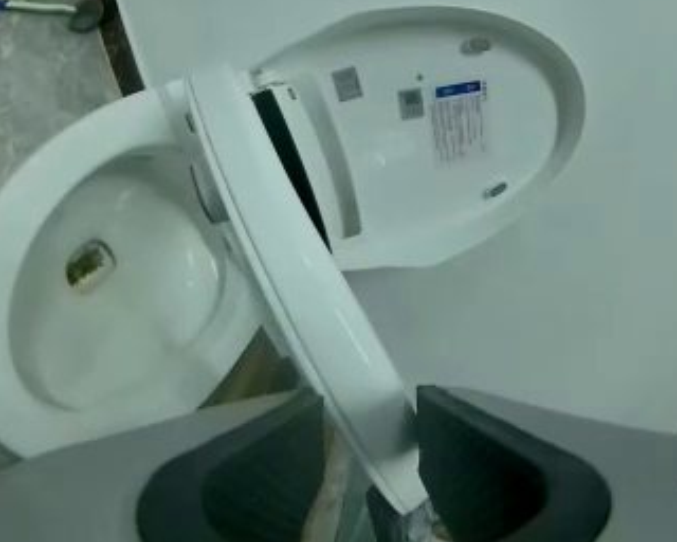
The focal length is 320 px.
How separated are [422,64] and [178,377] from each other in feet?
1.962

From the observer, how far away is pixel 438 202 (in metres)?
0.574

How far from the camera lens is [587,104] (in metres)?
0.444

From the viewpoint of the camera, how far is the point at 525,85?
445mm

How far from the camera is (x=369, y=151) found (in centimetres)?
52.2

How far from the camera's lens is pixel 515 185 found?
1.808 feet

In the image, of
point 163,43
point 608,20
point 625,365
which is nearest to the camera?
point 608,20

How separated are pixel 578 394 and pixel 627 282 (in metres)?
0.489

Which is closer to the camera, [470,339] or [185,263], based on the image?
[185,263]

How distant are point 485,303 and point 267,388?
72.5 cm

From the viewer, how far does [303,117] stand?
0.477 metres

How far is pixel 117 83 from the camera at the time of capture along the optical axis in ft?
2.231

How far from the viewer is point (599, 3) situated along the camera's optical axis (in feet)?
1.086

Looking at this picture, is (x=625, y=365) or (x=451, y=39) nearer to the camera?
(x=451, y=39)

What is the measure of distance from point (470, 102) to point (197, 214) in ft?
1.680

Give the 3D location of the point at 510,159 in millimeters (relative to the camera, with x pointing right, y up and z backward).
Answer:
(323, 205, -524)

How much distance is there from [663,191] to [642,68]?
11.18 inches

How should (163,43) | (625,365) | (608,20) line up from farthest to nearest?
(625,365)
(163,43)
(608,20)

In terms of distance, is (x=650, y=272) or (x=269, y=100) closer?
(x=269, y=100)

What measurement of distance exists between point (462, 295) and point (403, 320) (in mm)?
186

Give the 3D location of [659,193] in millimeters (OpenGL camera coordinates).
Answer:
(707, 152, -496)

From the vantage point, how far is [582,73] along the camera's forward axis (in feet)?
1.354

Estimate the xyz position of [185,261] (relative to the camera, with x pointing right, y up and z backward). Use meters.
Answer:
(-0.280, 0.013, -0.561)
